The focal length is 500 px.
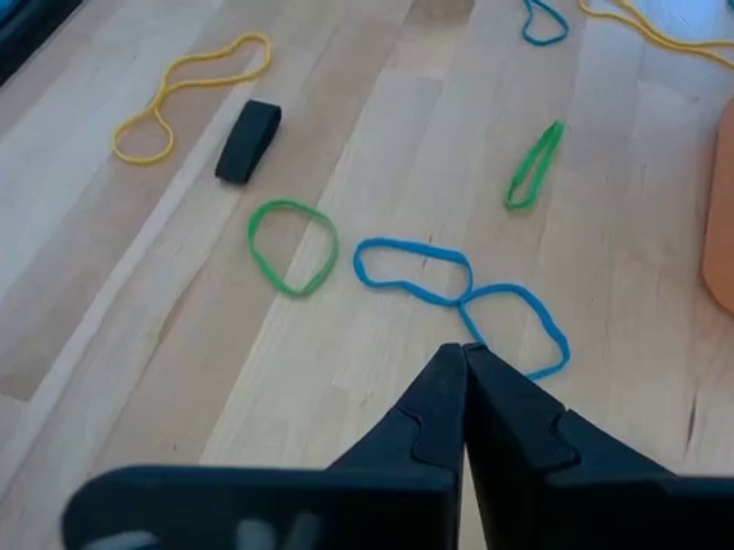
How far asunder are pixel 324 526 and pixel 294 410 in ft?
0.74

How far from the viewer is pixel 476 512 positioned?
23.1 centimetres

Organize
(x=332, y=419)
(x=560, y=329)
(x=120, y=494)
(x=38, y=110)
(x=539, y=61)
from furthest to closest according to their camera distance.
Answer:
(x=539, y=61) → (x=38, y=110) → (x=560, y=329) → (x=332, y=419) → (x=120, y=494)

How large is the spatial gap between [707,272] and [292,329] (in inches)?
9.58

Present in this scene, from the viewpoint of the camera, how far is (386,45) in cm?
37.7

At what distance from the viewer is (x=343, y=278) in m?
0.29

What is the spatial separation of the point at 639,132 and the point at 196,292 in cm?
31.7

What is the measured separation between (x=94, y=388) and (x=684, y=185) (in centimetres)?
37.8

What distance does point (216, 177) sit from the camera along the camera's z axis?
12.56 inches

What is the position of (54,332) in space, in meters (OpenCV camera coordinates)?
(-0.166, 0.031, 0.272)

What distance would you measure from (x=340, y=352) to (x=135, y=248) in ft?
0.45

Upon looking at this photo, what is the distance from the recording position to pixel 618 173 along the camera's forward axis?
0.32 meters

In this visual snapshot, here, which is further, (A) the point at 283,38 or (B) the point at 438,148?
(A) the point at 283,38

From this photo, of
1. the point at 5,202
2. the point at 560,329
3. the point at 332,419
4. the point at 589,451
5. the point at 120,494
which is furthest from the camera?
the point at 5,202

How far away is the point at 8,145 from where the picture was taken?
328 mm

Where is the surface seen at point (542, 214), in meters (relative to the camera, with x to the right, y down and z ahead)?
(0.111, -0.038, 0.309)

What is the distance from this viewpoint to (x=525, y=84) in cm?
36.1

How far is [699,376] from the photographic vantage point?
261 mm

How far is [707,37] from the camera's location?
389 millimetres

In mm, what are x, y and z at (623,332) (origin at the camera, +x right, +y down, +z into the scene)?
(147, 33, 273)

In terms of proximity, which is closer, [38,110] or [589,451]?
[589,451]

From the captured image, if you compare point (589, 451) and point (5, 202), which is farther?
point (5, 202)

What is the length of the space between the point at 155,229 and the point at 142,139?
0.07 meters
